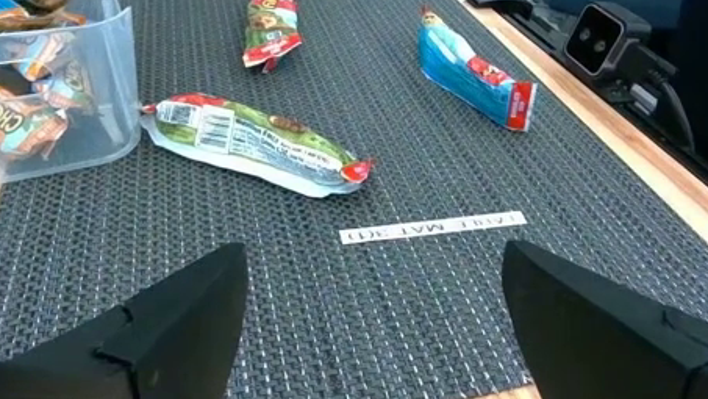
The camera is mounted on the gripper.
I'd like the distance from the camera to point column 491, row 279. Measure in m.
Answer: Maybe 0.249 metres.
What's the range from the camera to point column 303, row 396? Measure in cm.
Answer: Maybe 19.5 centimetres.
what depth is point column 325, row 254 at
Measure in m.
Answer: I'd say 0.247 metres.
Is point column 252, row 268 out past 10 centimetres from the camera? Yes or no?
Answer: Yes
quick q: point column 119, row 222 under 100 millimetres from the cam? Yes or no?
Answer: No
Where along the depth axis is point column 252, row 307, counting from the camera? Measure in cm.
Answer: That's 22.0 centimetres.
